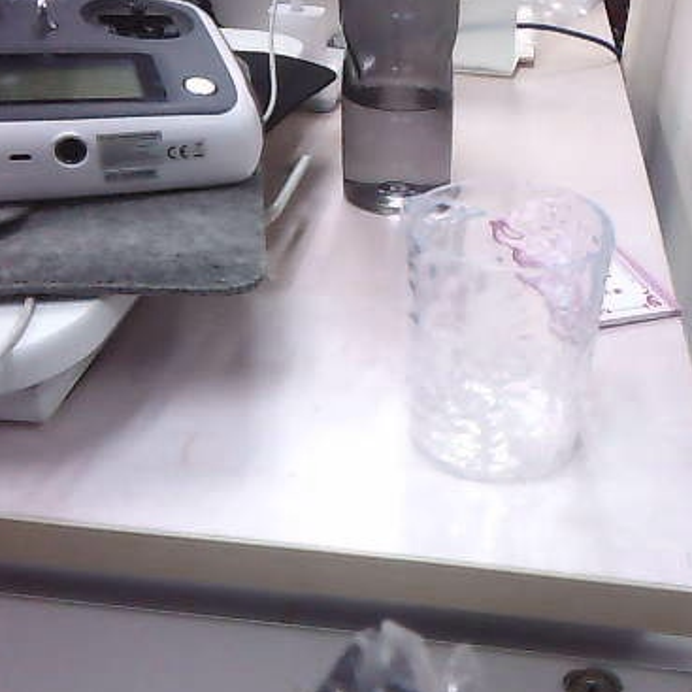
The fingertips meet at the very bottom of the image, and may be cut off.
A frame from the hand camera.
With a tolerance of 0.75 inches, is the gripper pointed at the smoky-grey bottle? Return a boolean.
Answer: False
Distance, please: fingertips to the grey remote controller. (Unit: inches) Round it. Spell it out.
Answer: Fourteen inches.
Along the tool's pointing axis, how far past the tip is the smoky-grey bottle in inches? Round it. Spell it out.
Answer: Seventeen inches.
